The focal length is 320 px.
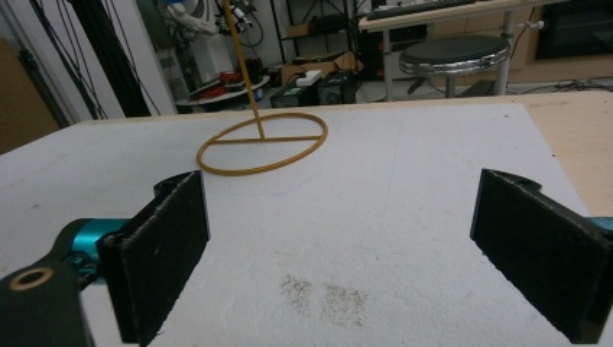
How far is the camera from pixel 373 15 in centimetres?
140.3

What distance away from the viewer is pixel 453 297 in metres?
0.16

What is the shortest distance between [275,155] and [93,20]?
1.22m

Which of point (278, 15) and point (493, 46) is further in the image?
point (278, 15)

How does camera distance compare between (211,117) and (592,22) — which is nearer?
(211,117)

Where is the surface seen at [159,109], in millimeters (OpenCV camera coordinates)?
(-954, -416, 2040)

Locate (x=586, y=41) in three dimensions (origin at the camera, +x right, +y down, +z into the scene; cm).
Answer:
(174.6, -82.2, 194.9)

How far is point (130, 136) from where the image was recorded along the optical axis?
1.668 ft

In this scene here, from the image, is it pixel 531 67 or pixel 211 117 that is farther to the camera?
pixel 531 67

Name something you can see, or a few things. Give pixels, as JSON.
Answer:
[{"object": "wire stand", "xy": [260, 148]}]

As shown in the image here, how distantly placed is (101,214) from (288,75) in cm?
251.4

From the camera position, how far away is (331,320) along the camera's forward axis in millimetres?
161

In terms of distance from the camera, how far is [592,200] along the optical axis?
0.737ft

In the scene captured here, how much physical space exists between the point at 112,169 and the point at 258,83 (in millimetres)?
2708

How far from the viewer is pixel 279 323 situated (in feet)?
0.54

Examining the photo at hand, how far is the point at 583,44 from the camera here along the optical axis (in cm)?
196.0

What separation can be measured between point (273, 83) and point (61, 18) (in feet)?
6.65

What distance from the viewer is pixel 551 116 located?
0.35 meters
